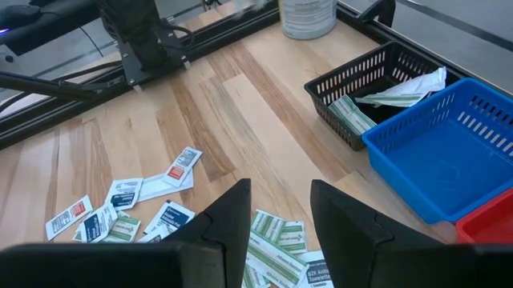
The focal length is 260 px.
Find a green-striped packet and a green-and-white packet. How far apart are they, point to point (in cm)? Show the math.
Green-striped packet: at (268, 224), depth ~ 30.0 cm
Green-and-white packet: at (292, 241), depth ~ 28.4 cm
Gap in the image plane ~ 3.0 cm
Depth gap = 30.0 - 28.4 = 1.6 cm
Total distance = sqrt(gap in the image plane**2 + depth gap**2) = sqrt(3.0**2 + 1.6**2) = 3.4 cm
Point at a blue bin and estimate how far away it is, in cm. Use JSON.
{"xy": [441, 146], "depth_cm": 31.1}
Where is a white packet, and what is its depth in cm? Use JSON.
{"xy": [81, 208], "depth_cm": 36.5}
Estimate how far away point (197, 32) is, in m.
0.55
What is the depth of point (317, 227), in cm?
9.6
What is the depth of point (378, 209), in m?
0.29
